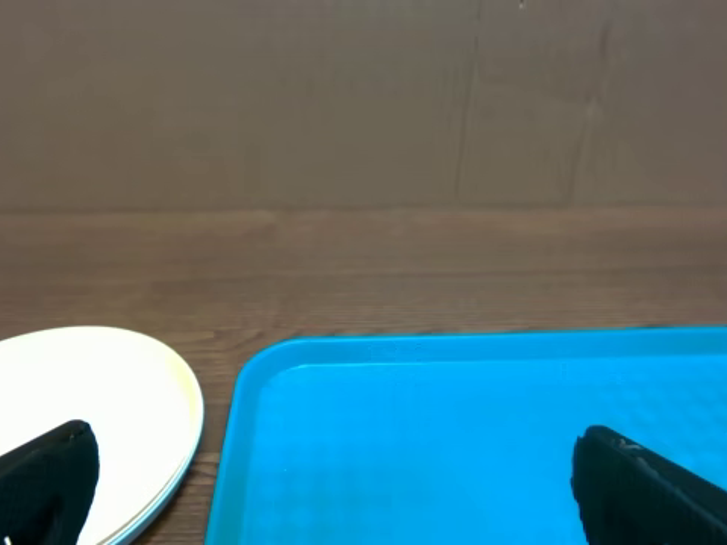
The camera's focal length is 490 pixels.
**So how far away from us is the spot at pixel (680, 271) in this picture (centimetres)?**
~49.3cm

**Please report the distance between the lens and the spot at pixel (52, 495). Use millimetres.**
~78mm

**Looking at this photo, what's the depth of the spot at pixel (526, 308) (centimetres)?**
~43.2cm

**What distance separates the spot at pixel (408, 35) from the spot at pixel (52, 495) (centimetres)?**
~54.9cm

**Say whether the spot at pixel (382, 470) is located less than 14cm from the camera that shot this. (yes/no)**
no

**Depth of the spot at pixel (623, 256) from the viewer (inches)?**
~20.4in

